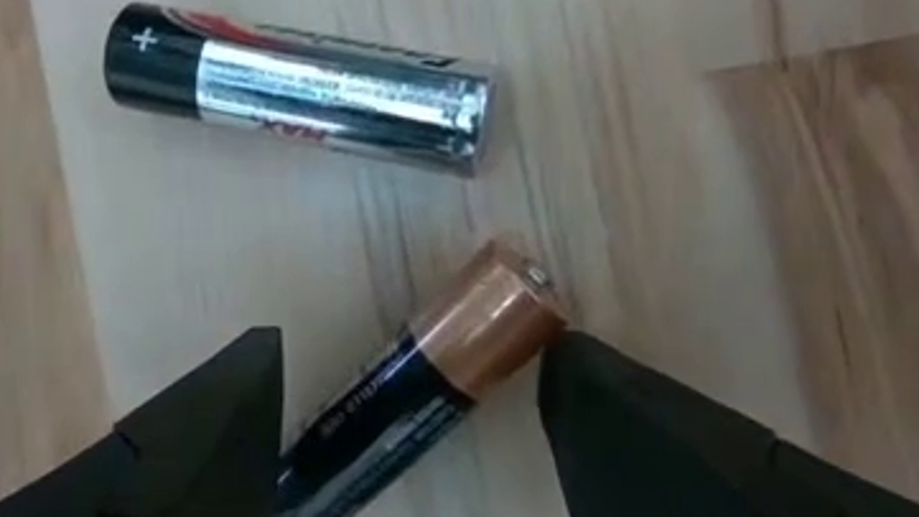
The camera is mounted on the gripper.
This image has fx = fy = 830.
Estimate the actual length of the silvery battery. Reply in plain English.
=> The length of the silvery battery is about 45 mm.
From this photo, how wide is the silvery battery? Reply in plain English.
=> The true width of the silvery battery is 12 mm.
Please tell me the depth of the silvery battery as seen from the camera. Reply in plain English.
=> As far as I can tell, the silvery battery is 92 mm from the camera.
